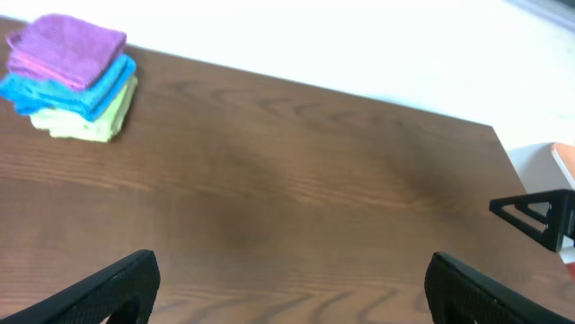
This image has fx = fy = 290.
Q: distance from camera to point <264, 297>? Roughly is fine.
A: 50 centimetres
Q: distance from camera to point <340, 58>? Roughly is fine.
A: 77 centimetres
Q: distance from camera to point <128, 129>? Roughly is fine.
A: 56 centimetres
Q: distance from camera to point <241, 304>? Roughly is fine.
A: 48 centimetres
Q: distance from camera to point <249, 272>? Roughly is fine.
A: 51 centimetres
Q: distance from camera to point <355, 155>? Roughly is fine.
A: 74 centimetres
